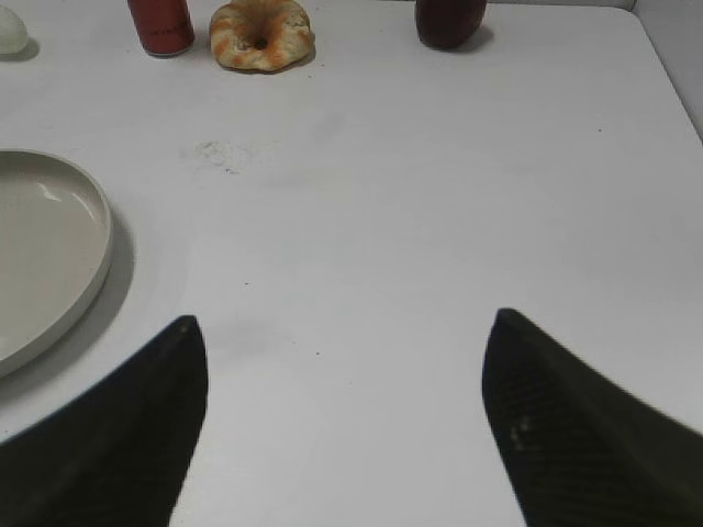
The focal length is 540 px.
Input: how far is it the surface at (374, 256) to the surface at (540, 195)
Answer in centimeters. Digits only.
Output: 14.3
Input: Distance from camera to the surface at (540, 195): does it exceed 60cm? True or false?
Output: False
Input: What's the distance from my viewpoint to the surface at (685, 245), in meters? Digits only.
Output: 0.384
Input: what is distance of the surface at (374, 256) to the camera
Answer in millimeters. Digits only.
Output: 392
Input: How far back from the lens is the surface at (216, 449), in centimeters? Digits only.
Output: 31.6
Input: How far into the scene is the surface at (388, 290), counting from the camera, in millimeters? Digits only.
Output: 374
